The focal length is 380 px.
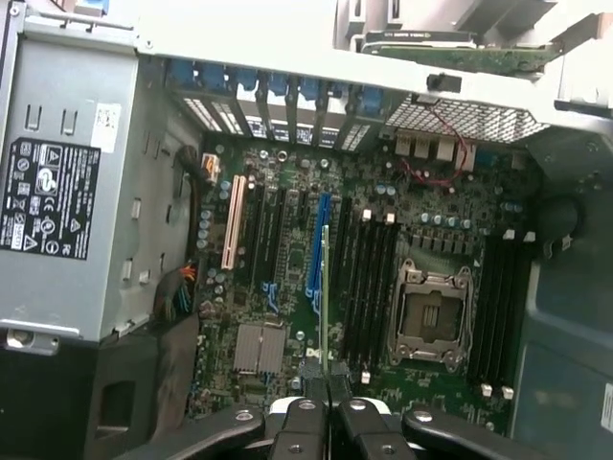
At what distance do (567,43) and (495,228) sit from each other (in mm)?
161

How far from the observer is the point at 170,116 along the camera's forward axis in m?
0.272

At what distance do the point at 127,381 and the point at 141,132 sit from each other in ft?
0.496

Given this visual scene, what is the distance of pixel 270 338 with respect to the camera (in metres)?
0.353

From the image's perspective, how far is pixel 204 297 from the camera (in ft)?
1.170

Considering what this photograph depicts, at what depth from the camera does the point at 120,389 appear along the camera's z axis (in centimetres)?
22.5

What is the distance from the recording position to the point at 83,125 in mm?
210

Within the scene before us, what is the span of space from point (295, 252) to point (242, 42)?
197 mm

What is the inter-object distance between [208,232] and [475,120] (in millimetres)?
246

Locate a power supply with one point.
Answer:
(57, 192)

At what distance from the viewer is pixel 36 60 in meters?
0.209

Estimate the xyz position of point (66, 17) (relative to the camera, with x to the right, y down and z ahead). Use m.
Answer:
(-0.134, -0.121, 0.208)

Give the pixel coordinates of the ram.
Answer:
[326,287]

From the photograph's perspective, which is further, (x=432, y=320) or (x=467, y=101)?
(x=432, y=320)

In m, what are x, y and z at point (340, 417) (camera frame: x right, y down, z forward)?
(0.009, 0.047, 0.096)

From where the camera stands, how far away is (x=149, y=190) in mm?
256

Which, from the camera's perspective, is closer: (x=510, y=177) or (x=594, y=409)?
(x=594, y=409)

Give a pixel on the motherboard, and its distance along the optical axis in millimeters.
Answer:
(287, 287), 359 millimeters

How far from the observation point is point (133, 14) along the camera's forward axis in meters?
0.370

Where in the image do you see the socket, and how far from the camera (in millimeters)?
(431,311), 359 millimeters

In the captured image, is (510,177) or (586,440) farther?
(510,177)
